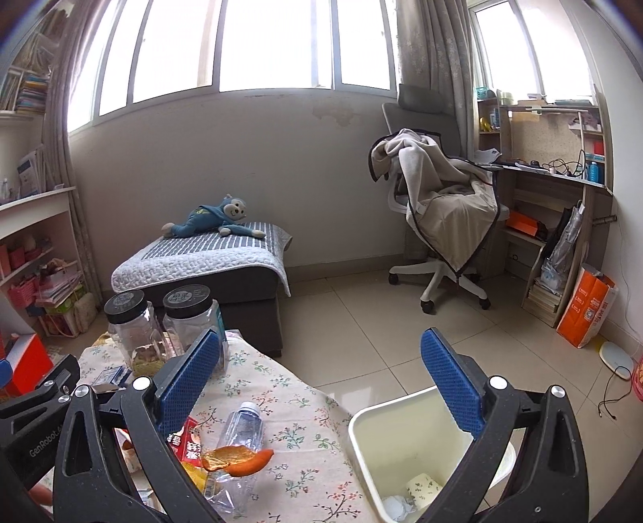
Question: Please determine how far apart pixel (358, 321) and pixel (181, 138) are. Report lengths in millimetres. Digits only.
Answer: 1205

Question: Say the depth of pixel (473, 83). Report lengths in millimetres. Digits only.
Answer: 1009

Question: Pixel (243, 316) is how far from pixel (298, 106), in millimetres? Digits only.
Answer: 1027

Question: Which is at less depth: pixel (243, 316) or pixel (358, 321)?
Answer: pixel (243, 316)

